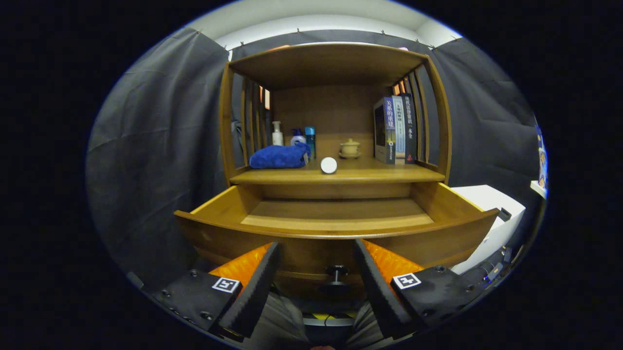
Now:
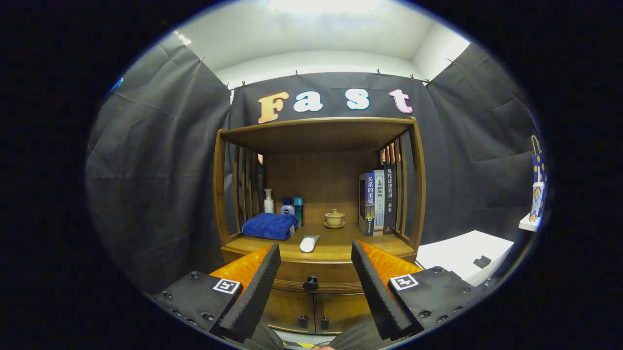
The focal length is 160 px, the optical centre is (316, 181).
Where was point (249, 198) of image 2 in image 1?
[257, 129]
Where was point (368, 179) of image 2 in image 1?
[386, 103]
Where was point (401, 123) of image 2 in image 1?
[415, 56]
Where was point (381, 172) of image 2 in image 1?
[399, 98]
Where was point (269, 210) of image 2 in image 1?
[278, 142]
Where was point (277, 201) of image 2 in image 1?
[286, 135]
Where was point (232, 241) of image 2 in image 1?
[239, 174]
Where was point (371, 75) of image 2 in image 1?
[376, 34]
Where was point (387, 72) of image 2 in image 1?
[392, 34]
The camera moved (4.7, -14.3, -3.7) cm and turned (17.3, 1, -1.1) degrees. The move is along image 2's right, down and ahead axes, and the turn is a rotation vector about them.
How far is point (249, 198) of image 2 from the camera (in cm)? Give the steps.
Match in image 1: (257, 129)
Lens distortion: too large to triangulate
Depth ≈ 68.6 cm
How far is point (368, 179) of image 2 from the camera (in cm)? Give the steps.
Match in image 1: (386, 103)
Lens distortion: too large to triangulate
Depth ≈ 53.8 cm
